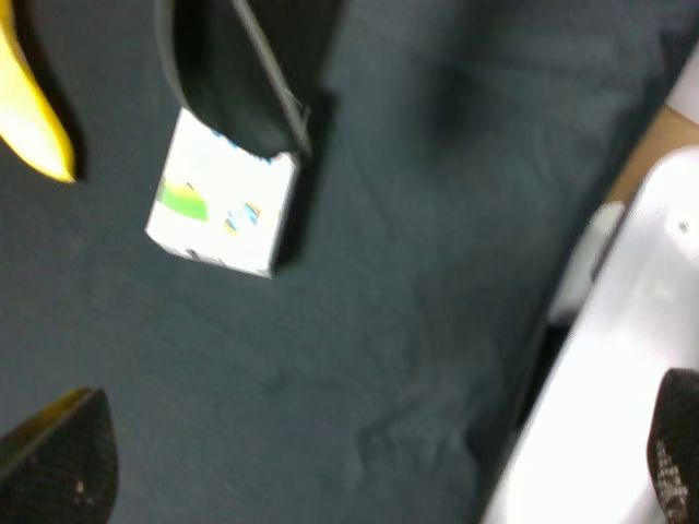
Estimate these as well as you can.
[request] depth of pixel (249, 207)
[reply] 359 millimeters or so.
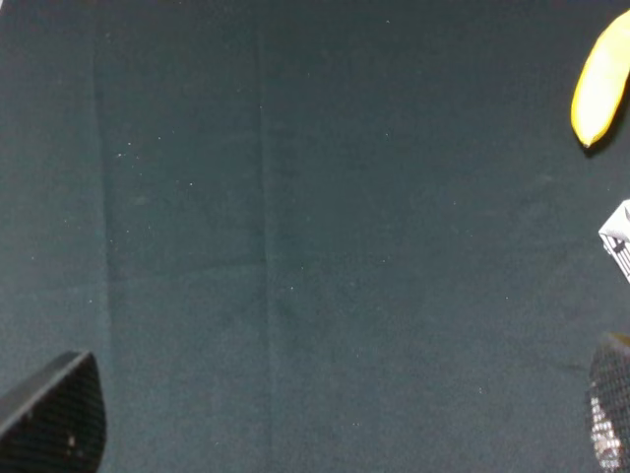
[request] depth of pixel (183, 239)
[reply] 397 millimeters or so.
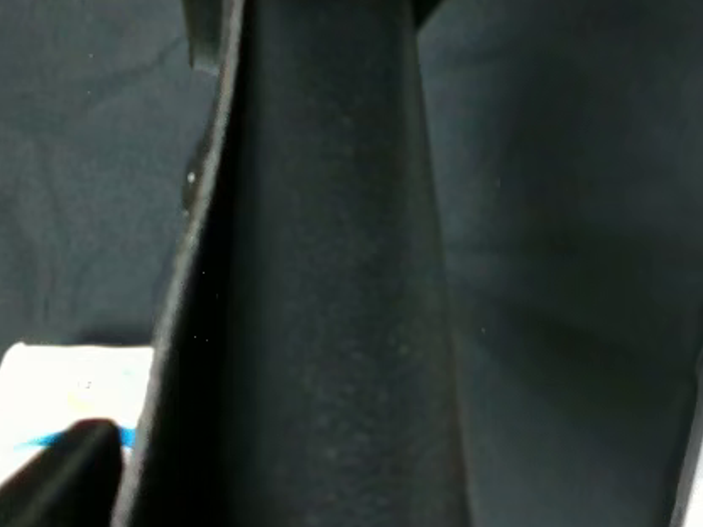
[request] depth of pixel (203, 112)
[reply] 415 millimeters or so.
